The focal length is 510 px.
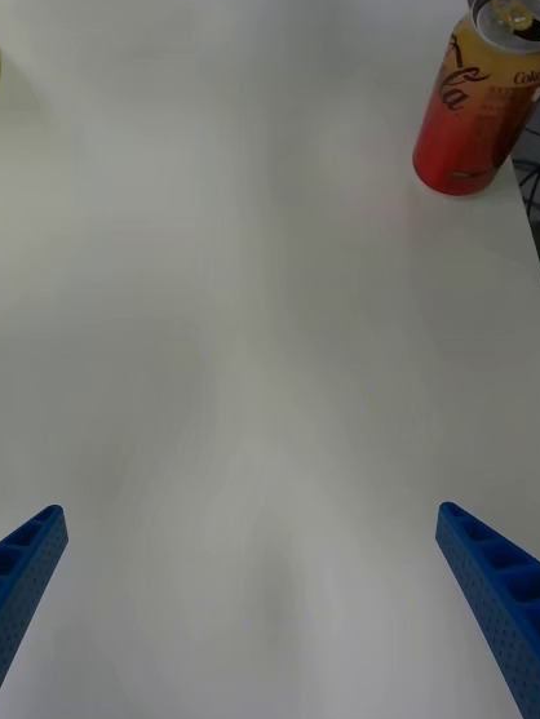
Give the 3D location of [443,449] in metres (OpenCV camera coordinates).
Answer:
(0.111, 0.058, 0.325)

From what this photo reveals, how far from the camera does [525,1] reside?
0.283 m

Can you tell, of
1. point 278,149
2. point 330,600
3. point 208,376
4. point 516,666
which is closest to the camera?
point 516,666

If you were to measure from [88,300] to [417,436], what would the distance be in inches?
9.91

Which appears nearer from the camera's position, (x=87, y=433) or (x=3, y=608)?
(x=3, y=608)

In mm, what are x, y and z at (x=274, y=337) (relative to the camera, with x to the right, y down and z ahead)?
(3, -15, 357)

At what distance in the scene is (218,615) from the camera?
0.302m

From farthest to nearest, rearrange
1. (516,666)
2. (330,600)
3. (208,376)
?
1. (208,376)
2. (330,600)
3. (516,666)

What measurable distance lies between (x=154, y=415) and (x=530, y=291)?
0.903ft

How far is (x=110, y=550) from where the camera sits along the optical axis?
0.319 meters

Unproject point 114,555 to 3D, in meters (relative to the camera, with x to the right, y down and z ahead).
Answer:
(-0.100, 0.126, 0.317)

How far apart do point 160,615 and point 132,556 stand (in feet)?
0.129

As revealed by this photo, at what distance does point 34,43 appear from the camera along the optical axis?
45.8 centimetres

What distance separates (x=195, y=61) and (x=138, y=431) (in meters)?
0.325

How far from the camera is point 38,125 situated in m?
0.428

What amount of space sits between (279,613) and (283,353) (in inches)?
6.55

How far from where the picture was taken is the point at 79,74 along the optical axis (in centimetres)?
44.4

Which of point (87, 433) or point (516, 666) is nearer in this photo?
point (516, 666)

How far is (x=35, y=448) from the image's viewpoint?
1.115 feet

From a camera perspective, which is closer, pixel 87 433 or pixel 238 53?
pixel 87 433

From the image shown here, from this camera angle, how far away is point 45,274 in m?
0.380

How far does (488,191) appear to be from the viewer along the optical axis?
1.274 feet

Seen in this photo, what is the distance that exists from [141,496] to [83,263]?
18.0 cm
